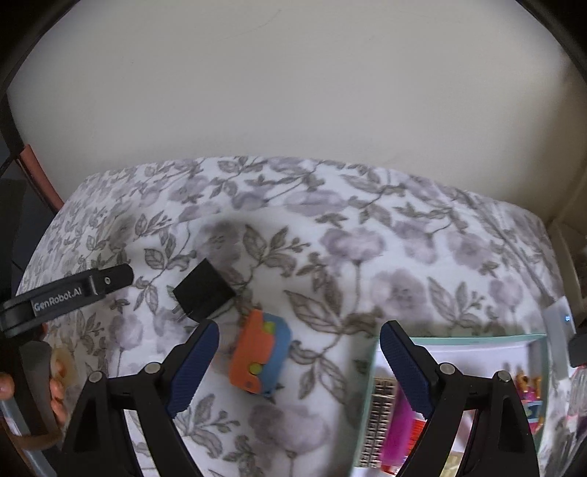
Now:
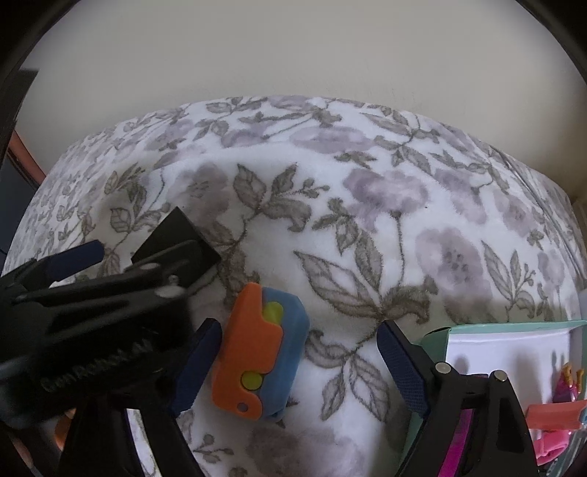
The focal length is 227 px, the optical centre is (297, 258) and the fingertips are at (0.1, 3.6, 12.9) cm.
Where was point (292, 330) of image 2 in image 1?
[281, 339]
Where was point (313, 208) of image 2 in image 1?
[297, 260]
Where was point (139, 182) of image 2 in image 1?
[169, 231]
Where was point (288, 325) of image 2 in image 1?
[279, 336]
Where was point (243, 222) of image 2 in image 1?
[250, 269]
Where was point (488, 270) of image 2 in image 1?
[432, 299]
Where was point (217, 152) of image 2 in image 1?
[229, 213]
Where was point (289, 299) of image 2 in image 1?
[280, 320]
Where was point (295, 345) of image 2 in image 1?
[282, 348]
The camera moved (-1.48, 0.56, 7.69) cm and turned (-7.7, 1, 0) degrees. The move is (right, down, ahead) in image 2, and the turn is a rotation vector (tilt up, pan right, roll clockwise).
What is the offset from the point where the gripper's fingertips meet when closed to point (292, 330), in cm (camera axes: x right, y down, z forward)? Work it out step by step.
Match in image 1: (281, 339)
Lens distortion: too large to triangulate
Estimated depth ≈ 11.0 cm
Right of the camera ≈ -0.3 cm
Down from the camera ≈ 3.7 cm
From the fingertips = (right, down, depth) − fingertips = (-0.3, 3.7, 11.0) − (0.1, 3.6, 12.9) = (-0.4, 0.1, -1.9) cm
Between the fingers? yes
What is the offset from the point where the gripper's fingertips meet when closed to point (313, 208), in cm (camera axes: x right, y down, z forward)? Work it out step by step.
Match in image 1: (297, 260)
Lens distortion: small
With the camera's turn undone = (297, 260) rotated by (7.7, -1, 0) degrees = (293, 229)
Disparity in y = 229 − 208 = 21 px
Pixels from centre = 229 − 258 = -29 px
Depth = (focal length × move down − pixels from centre × move ahead) / disparity = (227 × 0.56 − (-29) × 7.69) / 21 = (127.12 − (-223.01)) / 21 = 350.13 / 21 = 16.7 cm
Right of the camera = (x − centre x) × depth / focal length = (313 − 297) × 16.7 / 227 = 1.2 cm
Down from the camera = (y − centre y) × depth / focal length = (208 − 258) × 16.7 / 227 = -3.7 cm
From the fingertips = (right, down, depth) − fingertips = (1.2, -3.7, 16.7) − (0.1, 3.6, 12.9) = (1.1, -7.3, 3.8) cm
Between the fingers? no
